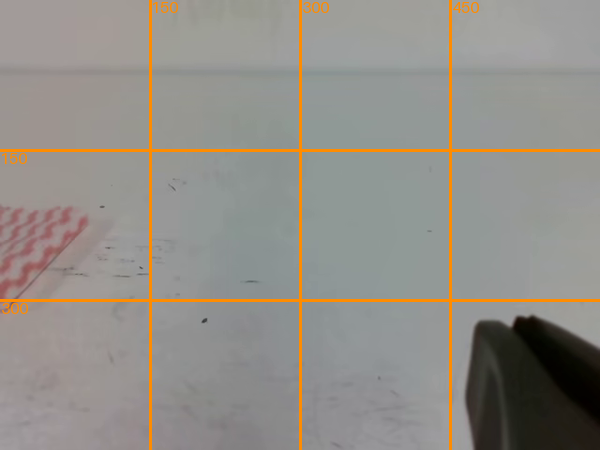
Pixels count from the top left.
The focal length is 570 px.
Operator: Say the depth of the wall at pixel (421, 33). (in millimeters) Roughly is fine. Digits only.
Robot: 628
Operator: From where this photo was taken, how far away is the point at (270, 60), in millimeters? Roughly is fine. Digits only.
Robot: 660
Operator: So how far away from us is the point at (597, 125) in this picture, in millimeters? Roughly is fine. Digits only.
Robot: 517
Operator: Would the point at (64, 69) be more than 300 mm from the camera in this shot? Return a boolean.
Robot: true
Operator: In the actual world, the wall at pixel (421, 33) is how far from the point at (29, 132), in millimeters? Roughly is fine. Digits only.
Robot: 417
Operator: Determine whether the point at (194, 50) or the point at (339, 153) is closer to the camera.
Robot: point at (339, 153)
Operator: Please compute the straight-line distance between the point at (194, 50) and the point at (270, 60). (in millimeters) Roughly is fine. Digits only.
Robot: 89
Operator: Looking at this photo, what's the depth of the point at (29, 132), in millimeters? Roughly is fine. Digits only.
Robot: 541
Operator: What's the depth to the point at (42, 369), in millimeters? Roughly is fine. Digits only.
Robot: 292
